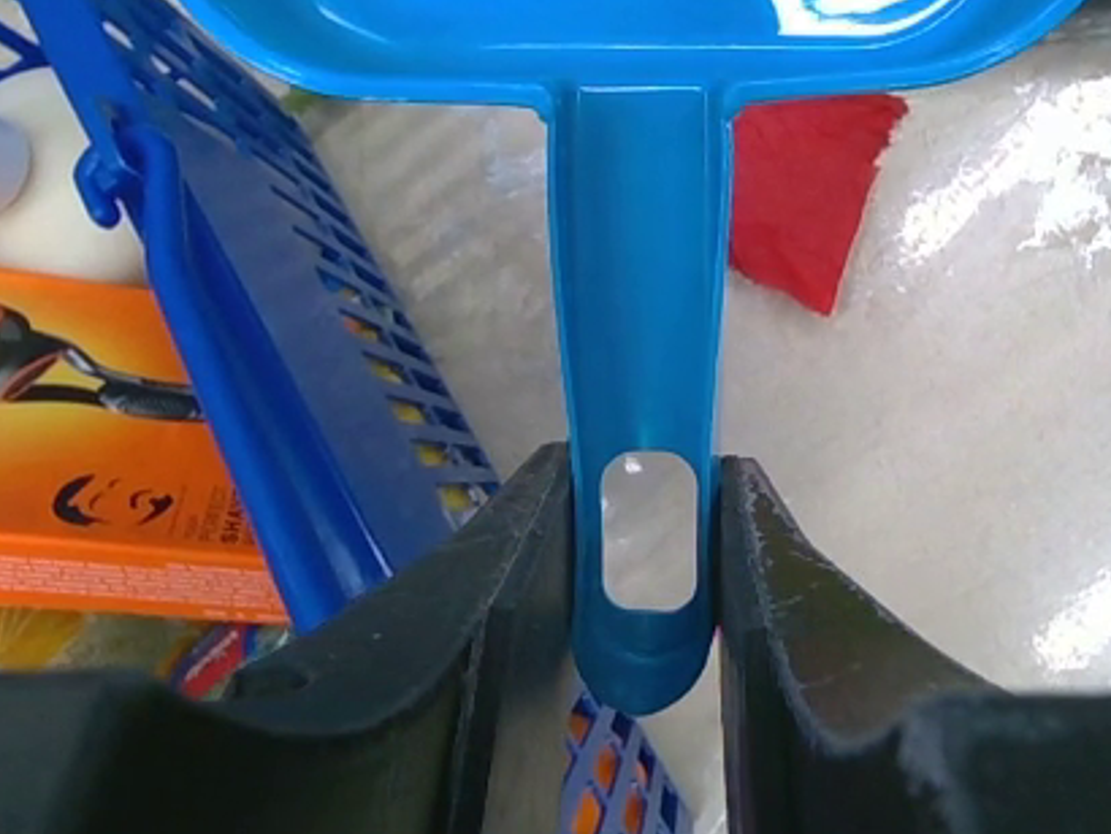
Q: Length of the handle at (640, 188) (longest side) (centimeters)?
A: Approx. 7.9 centimeters
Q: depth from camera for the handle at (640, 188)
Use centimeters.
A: Approx. 12.4 centimeters
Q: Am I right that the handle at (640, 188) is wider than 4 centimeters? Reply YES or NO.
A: NO
